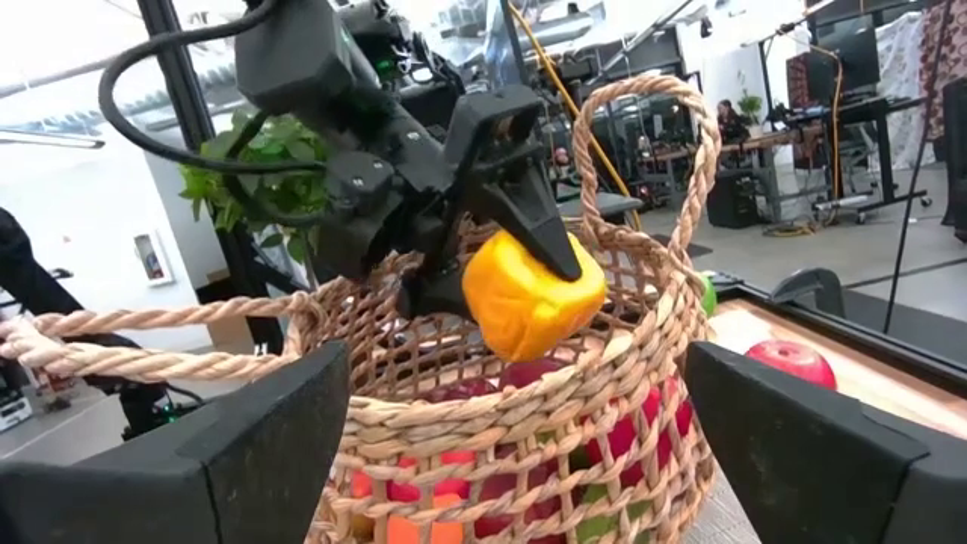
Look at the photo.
(1) quick check: the red apple seen at <787, 355> left or right of the tool tip
Solution: Right
(2) Find the gripper-frame vertical offset from the pointing axis to the basket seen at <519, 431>.
Solution: Down 7.3 cm
(3) How far is the basket in front of your fingers, counting only the gripper's forward direction?
Solution: 6.7 cm
